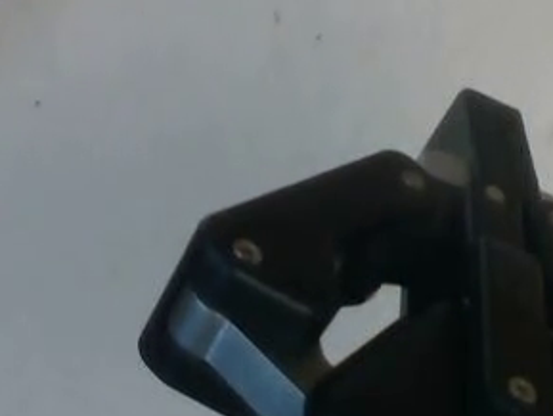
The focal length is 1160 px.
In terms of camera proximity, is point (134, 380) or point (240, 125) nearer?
point (240, 125)

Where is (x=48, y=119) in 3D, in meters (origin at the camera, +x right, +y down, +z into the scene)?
(-0.100, -0.038, 0.523)

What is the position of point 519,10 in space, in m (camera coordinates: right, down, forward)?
(0.096, -0.078, 0.467)

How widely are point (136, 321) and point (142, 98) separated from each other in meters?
0.13

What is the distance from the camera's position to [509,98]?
1.608ft

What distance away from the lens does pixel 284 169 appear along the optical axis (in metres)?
0.52

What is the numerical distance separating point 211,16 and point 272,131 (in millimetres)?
58

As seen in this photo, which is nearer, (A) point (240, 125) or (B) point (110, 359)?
(A) point (240, 125)

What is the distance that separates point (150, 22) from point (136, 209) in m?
0.10

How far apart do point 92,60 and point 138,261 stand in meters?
0.11

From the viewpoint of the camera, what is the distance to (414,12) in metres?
0.47

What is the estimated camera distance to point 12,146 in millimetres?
535

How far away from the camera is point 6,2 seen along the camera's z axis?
1.613 ft

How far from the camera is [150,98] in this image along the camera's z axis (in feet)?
1.68

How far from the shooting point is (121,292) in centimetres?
57.9

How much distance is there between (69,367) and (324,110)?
0.21 meters

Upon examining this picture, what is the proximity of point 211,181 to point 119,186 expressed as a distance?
0.142ft

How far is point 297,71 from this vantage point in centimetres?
49.4

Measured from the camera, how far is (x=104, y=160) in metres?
0.53

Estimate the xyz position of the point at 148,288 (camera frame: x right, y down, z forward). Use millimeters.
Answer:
(-64, 40, 578)
